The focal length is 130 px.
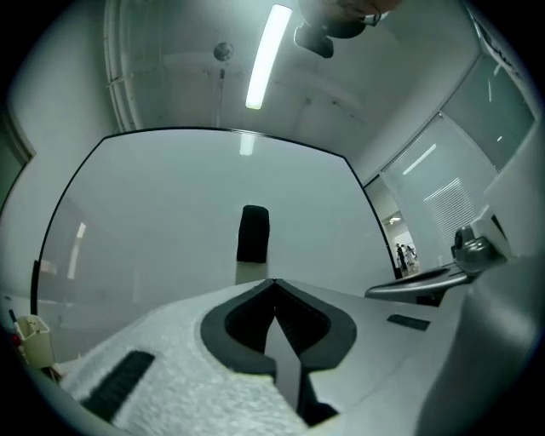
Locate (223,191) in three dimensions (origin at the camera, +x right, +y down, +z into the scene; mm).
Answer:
(-114, -61, 282)

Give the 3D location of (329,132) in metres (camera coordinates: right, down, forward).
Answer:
(1.164, -1.775, 2.259)

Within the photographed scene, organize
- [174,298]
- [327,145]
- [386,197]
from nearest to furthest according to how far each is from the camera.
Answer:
[174,298] < [386,197] < [327,145]

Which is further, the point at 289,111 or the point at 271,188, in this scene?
the point at 289,111

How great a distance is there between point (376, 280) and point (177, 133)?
0.80 metres

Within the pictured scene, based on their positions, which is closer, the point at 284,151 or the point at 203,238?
the point at 203,238

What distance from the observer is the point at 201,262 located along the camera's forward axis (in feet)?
0.66

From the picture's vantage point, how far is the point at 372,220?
0.41m

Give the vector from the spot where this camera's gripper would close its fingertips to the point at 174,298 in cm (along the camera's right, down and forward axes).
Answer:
(-16.9, 7.9, 4.8)

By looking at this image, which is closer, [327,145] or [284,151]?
[284,151]

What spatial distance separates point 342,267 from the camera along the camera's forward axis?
276 mm

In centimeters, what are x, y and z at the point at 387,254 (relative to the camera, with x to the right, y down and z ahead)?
(40.3, 12.9, 35.3)

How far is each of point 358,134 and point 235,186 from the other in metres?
2.75

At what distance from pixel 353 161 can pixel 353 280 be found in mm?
2556

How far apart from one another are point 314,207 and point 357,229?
0.16 meters

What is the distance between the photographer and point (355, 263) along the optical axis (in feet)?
0.96

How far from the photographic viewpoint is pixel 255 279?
0.700ft

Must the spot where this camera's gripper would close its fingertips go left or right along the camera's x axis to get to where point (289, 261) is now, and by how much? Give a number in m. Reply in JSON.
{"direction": "right", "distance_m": 0.024}

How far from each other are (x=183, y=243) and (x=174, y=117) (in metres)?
2.65

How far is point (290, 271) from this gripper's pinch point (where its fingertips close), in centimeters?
14.3

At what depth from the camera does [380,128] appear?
1.47m

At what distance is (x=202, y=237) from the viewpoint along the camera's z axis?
0.22 m

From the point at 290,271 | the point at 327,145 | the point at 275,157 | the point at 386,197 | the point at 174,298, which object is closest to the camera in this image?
the point at 174,298

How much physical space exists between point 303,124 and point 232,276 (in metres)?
2.77

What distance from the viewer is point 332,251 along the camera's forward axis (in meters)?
0.29

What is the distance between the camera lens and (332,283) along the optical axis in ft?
0.82

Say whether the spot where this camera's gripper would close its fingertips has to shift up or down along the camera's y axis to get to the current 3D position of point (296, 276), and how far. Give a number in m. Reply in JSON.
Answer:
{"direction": "down", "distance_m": 0.063}
